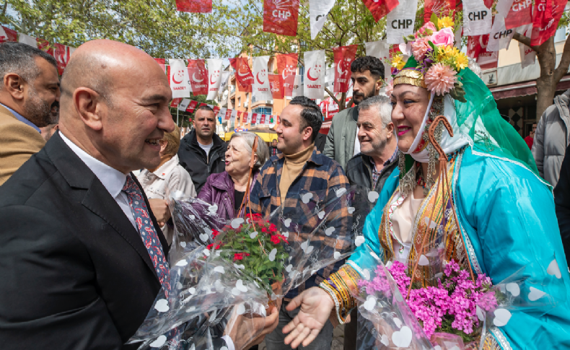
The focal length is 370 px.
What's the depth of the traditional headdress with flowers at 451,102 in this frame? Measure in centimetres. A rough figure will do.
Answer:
Somewhere near 78 cm.
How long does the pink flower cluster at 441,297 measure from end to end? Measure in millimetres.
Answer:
I'd put the pink flower cluster at 441,297 at 241 mm.
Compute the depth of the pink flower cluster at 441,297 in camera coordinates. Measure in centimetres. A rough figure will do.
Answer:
Around 65 cm.
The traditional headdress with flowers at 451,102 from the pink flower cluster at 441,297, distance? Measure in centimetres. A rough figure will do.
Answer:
Best guess: 40 cm.
